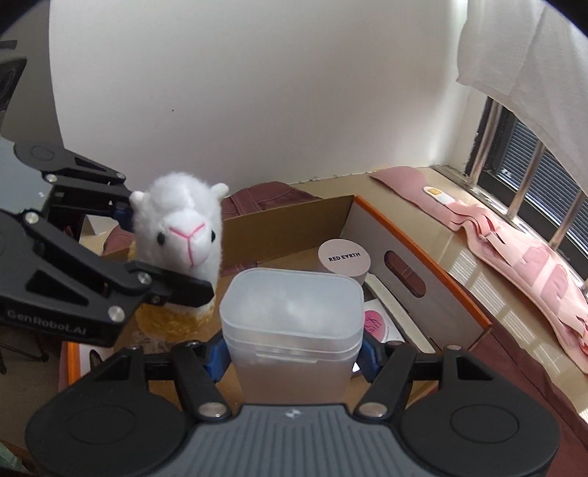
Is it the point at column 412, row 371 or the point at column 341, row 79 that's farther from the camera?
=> point at column 341, row 79
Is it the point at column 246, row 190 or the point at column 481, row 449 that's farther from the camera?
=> point at column 246, row 190
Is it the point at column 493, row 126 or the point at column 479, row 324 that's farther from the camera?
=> point at column 493, row 126
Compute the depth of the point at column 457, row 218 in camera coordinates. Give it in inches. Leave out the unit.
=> 17.5
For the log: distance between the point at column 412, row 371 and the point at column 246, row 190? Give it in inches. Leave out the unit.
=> 15.0
